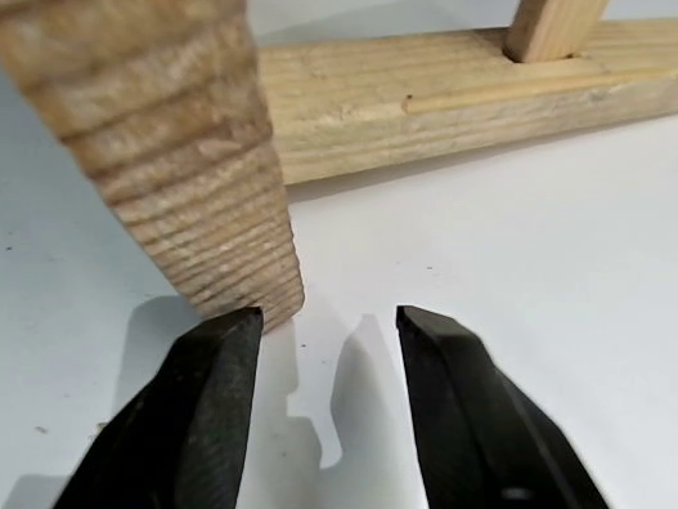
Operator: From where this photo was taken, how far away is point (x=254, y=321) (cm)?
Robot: Approximately 9 cm.
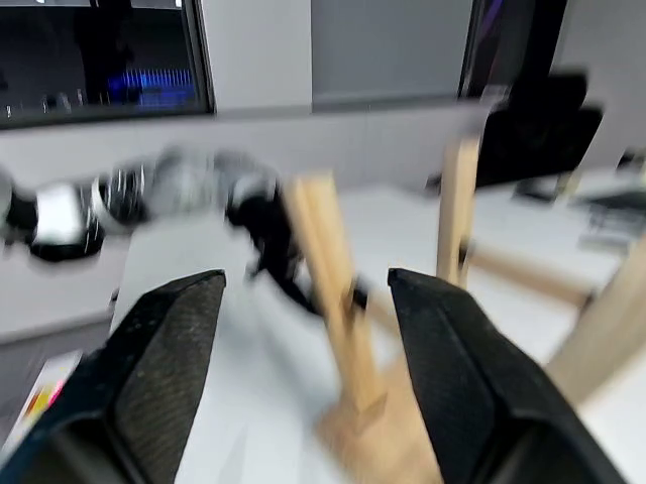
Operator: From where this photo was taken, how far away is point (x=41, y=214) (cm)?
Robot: Approximately 30 cm.
